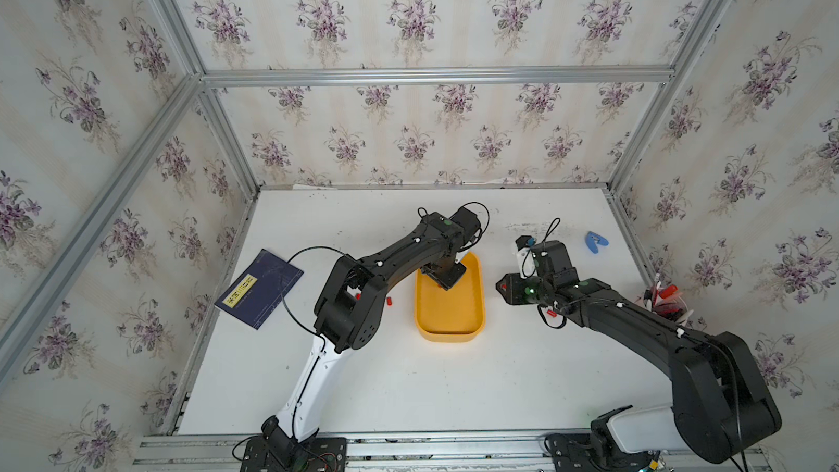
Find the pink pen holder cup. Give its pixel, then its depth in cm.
(669, 302), 86.1 cm
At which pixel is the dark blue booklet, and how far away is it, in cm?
(252, 297), 95.9 cm
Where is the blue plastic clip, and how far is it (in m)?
(591, 237), 1.085 m
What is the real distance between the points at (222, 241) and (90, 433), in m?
0.532
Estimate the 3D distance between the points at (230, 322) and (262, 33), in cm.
69.9
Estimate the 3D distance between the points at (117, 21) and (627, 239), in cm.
133.3
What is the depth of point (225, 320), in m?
0.937
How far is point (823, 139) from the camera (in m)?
0.664
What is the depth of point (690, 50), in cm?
90.6
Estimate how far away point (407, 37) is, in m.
0.922
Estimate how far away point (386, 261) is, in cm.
61.7
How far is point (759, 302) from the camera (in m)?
0.781
